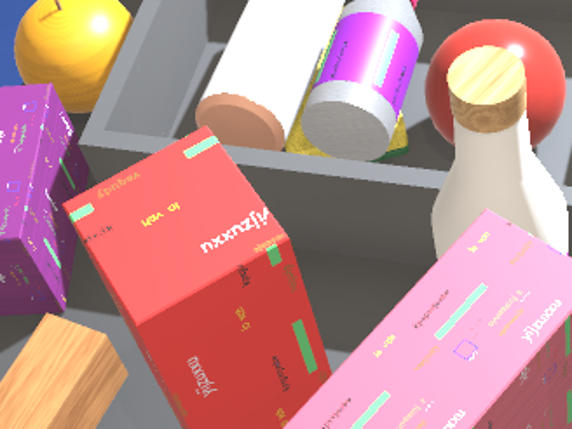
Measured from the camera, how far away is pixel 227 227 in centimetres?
53.9

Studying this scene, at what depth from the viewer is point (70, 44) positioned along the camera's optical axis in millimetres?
821

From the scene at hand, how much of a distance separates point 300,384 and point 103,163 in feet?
0.72

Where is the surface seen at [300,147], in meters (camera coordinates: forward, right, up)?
(0.791, 0.009, 0.039)

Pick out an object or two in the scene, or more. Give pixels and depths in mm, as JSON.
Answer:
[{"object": "bottle", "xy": [365, 72], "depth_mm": 747}, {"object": "block", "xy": [51, 398], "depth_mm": 705}]

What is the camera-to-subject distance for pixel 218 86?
0.76m

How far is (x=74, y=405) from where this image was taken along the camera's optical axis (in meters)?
0.71

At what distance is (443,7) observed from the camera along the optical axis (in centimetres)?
86.6

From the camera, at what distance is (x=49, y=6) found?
83.5cm

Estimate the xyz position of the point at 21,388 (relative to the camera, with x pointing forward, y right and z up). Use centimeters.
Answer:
(71.2, -13.7, -9.0)

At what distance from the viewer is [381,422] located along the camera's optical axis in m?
0.47

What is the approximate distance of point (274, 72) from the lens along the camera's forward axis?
2.520ft
